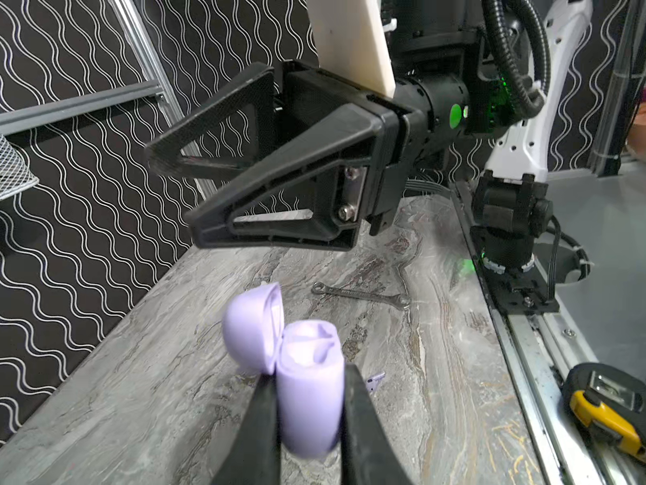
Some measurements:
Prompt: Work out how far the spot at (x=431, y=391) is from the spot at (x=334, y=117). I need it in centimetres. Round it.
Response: 34 centimetres

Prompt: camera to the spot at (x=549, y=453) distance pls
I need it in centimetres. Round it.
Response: 28 centimetres

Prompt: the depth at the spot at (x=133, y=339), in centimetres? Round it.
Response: 53 centimetres

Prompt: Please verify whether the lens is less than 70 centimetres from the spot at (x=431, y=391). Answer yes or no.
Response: Yes

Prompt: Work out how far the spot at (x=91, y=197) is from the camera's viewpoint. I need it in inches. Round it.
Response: 23 inches

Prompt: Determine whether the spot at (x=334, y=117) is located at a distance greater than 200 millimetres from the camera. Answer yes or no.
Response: No

